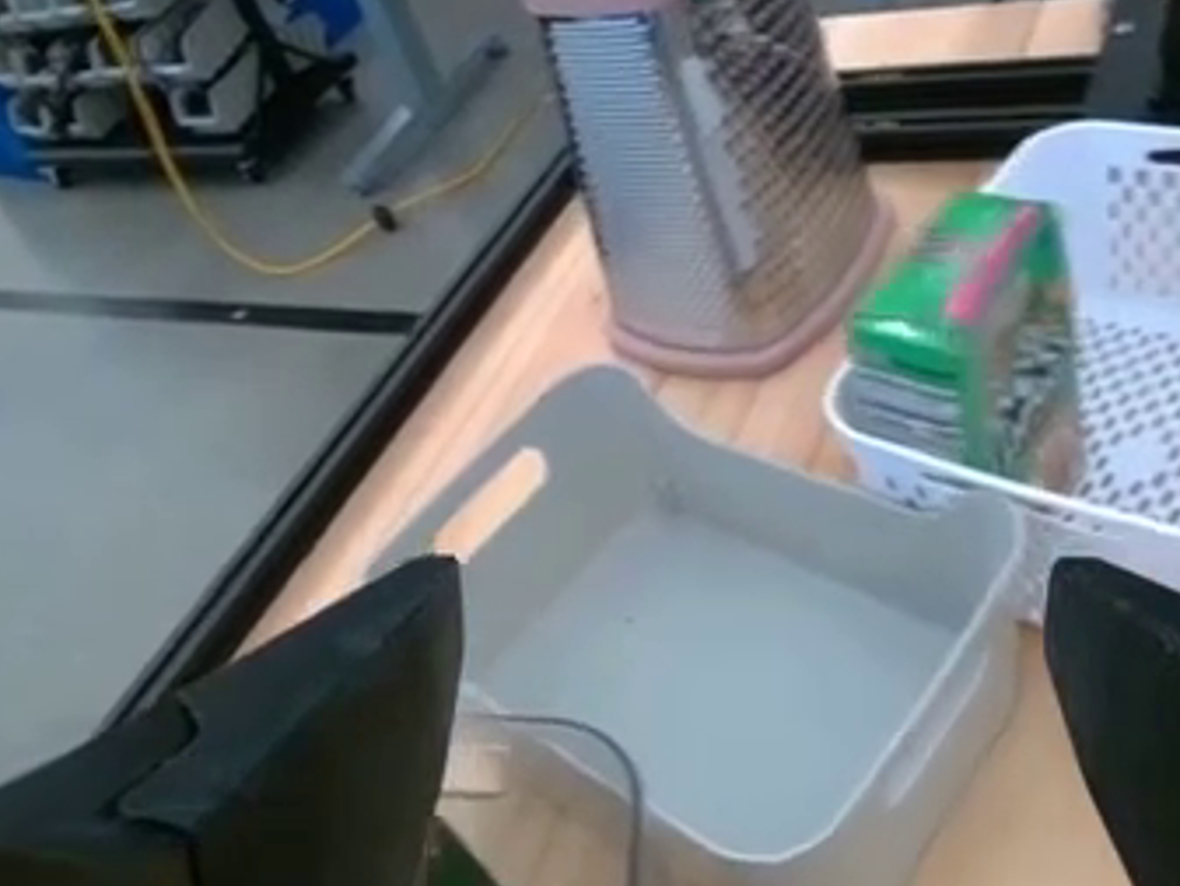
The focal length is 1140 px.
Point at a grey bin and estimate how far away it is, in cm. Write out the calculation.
Pixel: (723, 653)
Opposite edges: (477, 460), (969, 776)
Size in the image = sqrt((969 - 477)^2 + (776 - 460)^2) = 585 px
Physical size ≈ 20.6 cm
Distance = focal length * physical size / size in the image = 1140 * 20.6 / 585 = 40.1 cm
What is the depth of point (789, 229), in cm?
52.7
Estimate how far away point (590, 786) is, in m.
0.317
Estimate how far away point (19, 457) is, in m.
2.344
